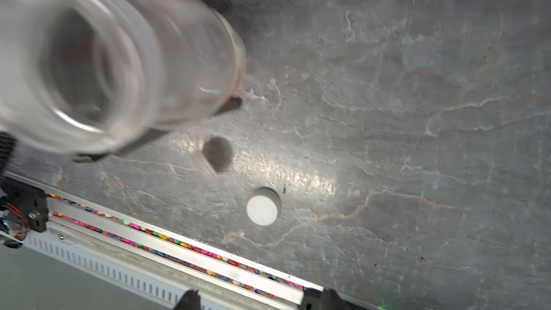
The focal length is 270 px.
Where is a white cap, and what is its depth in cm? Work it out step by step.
Position in the image: (265, 205)
Opposite edges: (257, 223), (270, 189)
Size in pixels = √((270 − 257)² + (223 − 189)²) = 36 px
Physical size ≈ 4.1 cm
Distance = focal length × physical size / size in pixels = 270 × 4.1 / 36 = 30.8 cm
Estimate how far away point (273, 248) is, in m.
0.34
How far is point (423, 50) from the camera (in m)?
0.24
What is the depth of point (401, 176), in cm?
27.3
